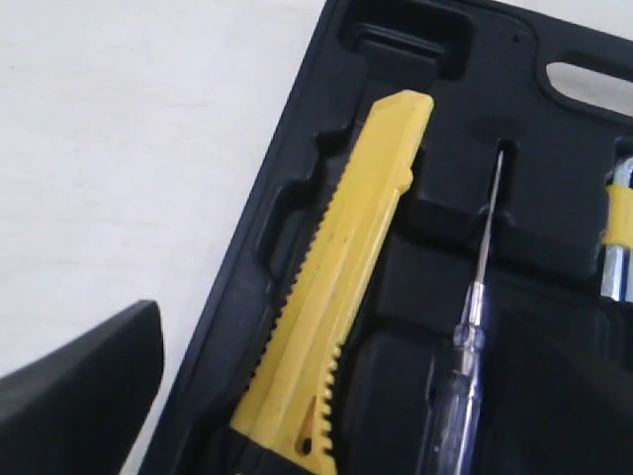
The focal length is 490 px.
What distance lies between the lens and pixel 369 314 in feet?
0.523

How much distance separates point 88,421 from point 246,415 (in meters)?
0.080

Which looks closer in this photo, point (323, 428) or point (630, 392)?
point (630, 392)

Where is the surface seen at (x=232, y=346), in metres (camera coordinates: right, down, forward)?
(-0.024, 0.038, 0.143)

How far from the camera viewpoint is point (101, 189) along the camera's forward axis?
0.619 ft

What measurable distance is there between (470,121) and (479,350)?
0.098 metres

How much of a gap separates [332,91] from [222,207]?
6.1 centimetres

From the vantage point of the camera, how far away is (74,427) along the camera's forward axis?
0.065 m

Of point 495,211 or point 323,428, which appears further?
point 495,211

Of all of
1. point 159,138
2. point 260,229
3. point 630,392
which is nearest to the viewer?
point 630,392

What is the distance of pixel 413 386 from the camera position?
0.145m

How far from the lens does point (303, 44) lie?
0.726 feet

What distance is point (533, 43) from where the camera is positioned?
19.4cm

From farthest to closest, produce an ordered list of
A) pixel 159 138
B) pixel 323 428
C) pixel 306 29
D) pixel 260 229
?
1. pixel 306 29
2. pixel 159 138
3. pixel 260 229
4. pixel 323 428

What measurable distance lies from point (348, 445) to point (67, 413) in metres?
0.089

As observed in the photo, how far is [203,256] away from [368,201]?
6.6cm

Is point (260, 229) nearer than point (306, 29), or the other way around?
point (260, 229)

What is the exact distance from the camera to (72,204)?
186 millimetres

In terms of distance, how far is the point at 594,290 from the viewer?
166mm

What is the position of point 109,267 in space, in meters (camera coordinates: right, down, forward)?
(-0.075, 0.018, 0.177)

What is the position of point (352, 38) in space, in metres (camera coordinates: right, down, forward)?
(0.016, -0.077, 0.210)

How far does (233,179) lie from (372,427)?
10.4 cm

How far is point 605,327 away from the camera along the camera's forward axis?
16.7 cm
